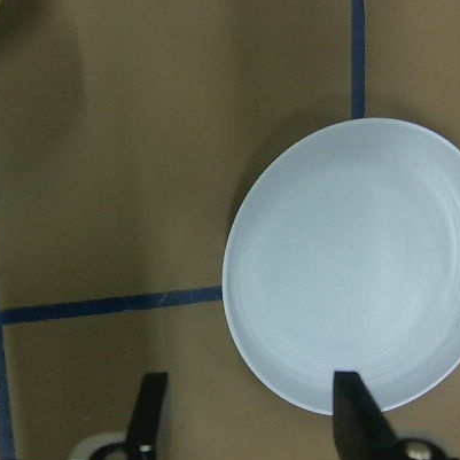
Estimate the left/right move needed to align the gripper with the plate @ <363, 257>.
right: 9.2 centimetres
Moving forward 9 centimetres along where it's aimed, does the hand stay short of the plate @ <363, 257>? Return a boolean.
true
